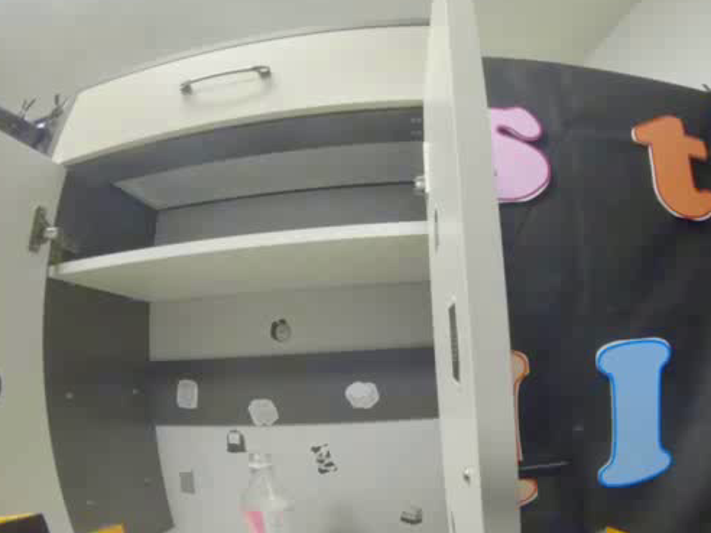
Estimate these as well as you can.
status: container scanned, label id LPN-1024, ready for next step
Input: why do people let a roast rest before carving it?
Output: resting helps the meat hold on to its juices so it stays moist when it's cut.
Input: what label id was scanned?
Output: it was LPN-1024
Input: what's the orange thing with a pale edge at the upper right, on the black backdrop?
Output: it's a cut-out letter t.
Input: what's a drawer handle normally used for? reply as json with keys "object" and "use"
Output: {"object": "drawer handle", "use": "pulling a drawer open and pushing it shut"}
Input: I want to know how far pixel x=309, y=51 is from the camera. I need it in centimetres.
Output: Close to 54.5 cm.
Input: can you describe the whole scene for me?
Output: a white cabinet stands with its doors open, showing a mostly bare shelf and a few stickers or patches on the back panel. a clear bottle is near the bottom, and there's a drawer above the open part. to the right, colourful cut-out letters are stuck on a black backdrop.
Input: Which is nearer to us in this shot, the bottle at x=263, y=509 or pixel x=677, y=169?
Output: It looks like the bottle at x=263, y=509 is nearer.
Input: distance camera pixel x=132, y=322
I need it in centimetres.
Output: Roughly 70.8 cm from the viewpoint.
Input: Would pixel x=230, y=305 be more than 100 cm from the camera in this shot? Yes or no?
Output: No
